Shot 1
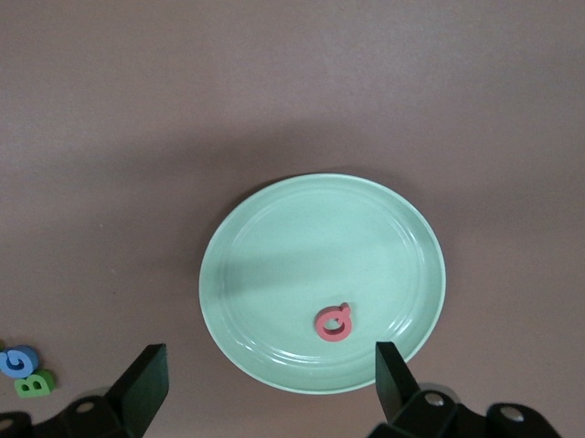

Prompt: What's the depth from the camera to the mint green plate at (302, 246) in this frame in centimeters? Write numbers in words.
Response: twenty-nine centimetres

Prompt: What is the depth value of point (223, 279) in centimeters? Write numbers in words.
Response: thirty centimetres

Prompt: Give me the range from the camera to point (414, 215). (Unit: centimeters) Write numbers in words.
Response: twenty-seven centimetres

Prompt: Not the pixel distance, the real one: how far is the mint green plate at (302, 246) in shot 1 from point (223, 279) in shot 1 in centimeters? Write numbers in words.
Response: seven centimetres

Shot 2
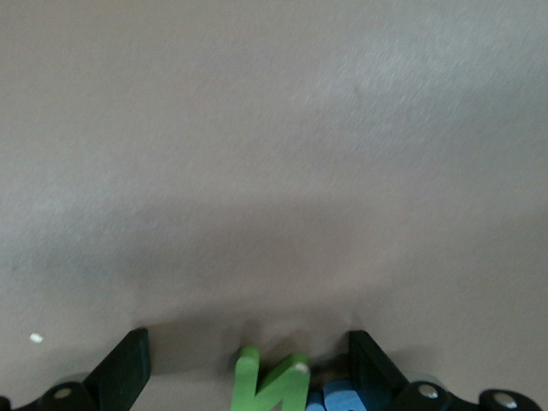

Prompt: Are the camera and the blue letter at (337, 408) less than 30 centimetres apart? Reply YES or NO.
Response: YES

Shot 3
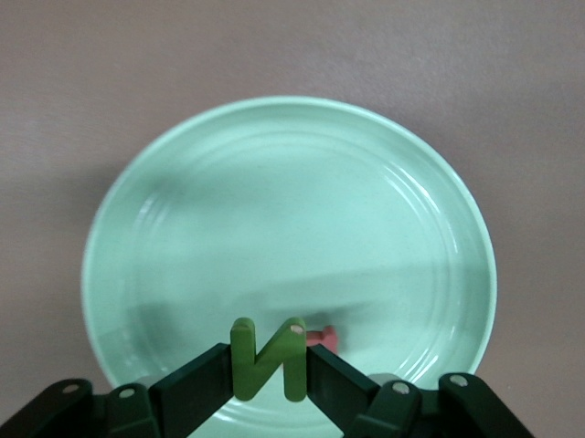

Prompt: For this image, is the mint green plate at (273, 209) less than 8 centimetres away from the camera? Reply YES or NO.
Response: NO

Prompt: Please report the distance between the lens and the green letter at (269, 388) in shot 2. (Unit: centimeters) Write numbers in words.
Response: fourteen centimetres

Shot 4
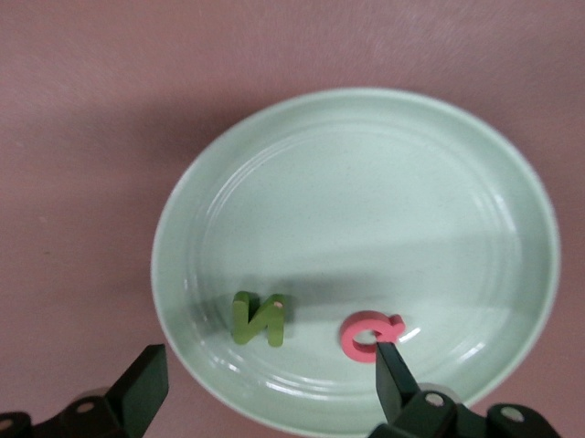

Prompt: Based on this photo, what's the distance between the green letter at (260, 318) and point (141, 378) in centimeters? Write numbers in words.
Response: eight centimetres

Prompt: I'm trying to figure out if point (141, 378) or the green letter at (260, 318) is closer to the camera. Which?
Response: point (141, 378)

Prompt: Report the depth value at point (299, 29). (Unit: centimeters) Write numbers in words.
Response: sixteen centimetres

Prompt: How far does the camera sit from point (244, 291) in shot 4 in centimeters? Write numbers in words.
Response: twenty centimetres

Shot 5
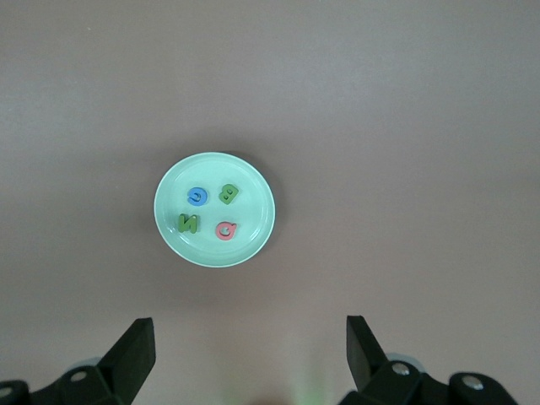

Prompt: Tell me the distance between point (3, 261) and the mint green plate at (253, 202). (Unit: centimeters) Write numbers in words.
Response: forty-seven centimetres

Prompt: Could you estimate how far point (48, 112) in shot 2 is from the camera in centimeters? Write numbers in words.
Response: fourteen centimetres

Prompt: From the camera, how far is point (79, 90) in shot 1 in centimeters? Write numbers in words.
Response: twenty-six centimetres

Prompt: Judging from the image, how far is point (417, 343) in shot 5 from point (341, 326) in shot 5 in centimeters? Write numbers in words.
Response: sixteen centimetres

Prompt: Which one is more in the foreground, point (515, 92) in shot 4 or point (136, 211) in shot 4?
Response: point (515, 92) in shot 4

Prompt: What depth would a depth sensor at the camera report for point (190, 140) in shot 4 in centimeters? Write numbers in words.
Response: eighteen centimetres

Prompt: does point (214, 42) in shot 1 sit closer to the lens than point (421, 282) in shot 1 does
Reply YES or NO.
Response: YES

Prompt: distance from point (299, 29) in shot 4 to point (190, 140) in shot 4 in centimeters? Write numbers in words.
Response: seven centimetres

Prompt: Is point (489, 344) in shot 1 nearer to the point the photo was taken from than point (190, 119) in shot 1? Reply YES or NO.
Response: NO

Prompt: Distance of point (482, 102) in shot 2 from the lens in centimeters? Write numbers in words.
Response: thirteen centimetres

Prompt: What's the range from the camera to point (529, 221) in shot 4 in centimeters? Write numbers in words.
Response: seventeen centimetres

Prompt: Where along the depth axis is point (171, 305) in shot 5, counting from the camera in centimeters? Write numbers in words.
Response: sixty-one centimetres

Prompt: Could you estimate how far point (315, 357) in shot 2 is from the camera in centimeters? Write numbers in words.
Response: fourteen centimetres

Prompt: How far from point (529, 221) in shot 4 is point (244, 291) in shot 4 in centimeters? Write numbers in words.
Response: fifteen centimetres

